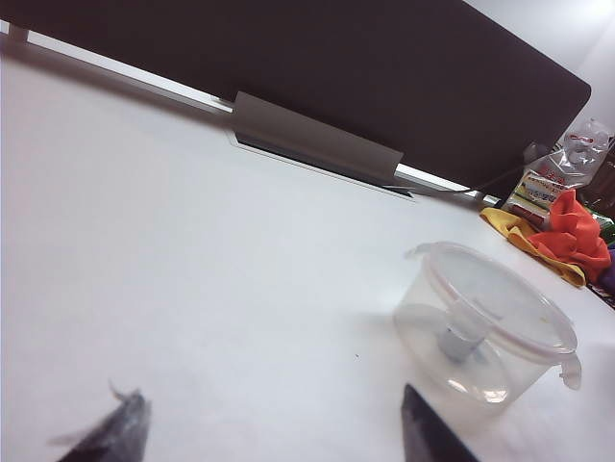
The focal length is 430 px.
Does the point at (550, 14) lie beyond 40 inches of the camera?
Yes.
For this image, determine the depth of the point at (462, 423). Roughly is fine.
~15 inches.
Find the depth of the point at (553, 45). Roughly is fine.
~102 inches.
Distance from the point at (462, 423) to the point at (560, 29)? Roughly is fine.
~113 inches.
